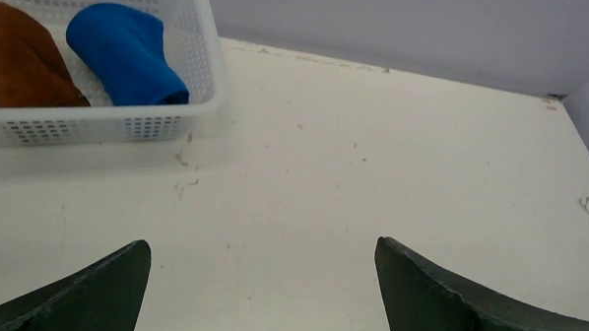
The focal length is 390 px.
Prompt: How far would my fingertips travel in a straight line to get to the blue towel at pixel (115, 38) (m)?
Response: approx 0.402 m

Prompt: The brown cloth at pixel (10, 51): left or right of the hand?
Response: Left, I think.

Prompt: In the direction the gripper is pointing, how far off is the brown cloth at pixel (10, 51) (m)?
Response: 0.284 m along the approach axis.

